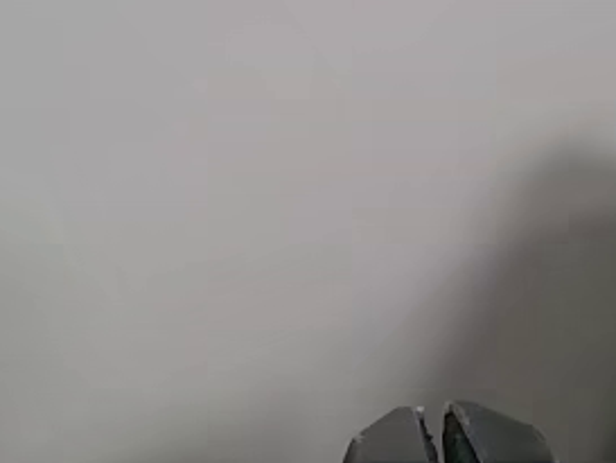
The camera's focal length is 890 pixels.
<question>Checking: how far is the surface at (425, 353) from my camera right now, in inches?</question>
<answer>5.7 in</answer>
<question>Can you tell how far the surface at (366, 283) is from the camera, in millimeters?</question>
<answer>152 mm</answer>
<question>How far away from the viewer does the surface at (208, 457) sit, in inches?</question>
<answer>5.2 in</answer>
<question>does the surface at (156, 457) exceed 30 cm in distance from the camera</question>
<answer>no</answer>
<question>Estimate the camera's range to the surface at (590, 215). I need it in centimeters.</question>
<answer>16.1 cm</answer>
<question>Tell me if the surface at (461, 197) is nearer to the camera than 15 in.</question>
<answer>yes</answer>
